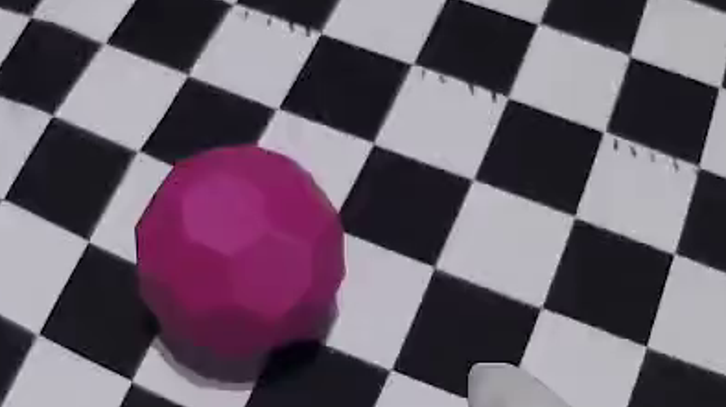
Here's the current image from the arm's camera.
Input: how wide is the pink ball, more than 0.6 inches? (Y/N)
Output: Y
